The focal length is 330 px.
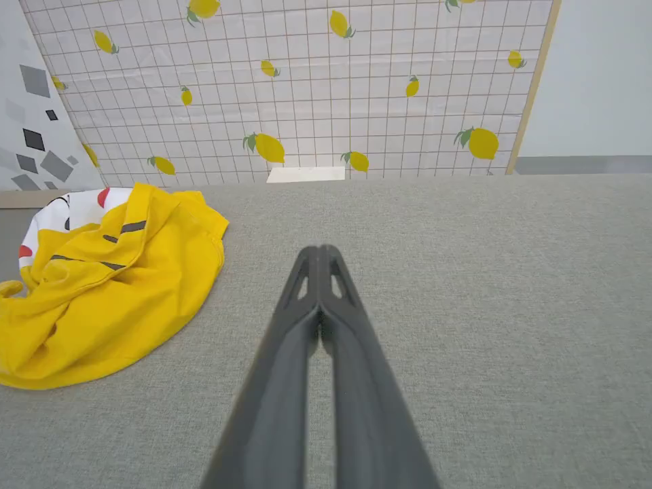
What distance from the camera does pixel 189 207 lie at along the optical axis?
0.340 meters

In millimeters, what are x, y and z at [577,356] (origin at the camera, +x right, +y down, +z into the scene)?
(171, 76, 232)

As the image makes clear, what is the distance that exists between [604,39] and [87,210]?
1247mm

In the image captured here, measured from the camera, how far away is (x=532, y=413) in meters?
0.206

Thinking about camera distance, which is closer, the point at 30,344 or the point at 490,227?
the point at 30,344

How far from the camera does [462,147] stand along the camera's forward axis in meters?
0.909

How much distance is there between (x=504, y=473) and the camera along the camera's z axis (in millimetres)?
184

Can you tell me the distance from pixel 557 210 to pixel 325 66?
0.636 metres

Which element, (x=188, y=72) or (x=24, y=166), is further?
(x=24, y=166)

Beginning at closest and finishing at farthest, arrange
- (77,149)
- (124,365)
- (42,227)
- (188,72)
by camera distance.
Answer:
(124,365), (42,227), (188,72), (77,149)

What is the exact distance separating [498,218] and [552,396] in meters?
0.195

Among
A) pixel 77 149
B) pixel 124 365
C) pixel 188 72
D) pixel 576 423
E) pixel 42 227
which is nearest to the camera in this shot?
pixel 576 423

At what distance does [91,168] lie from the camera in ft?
3.245

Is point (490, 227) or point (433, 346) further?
point (490, 227)

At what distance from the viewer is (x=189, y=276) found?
27.2 centimetres

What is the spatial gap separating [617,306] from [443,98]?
70.9 centimetres

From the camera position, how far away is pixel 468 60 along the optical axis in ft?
2.543

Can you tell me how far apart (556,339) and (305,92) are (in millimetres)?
780

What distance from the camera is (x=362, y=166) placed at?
958 millimetres

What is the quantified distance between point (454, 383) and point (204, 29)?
883 mm

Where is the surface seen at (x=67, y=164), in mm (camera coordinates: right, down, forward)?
(-818, -255, 979)

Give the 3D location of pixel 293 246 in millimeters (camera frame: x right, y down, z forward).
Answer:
(-33, 1, 334)

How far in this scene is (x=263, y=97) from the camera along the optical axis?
2.772 ft
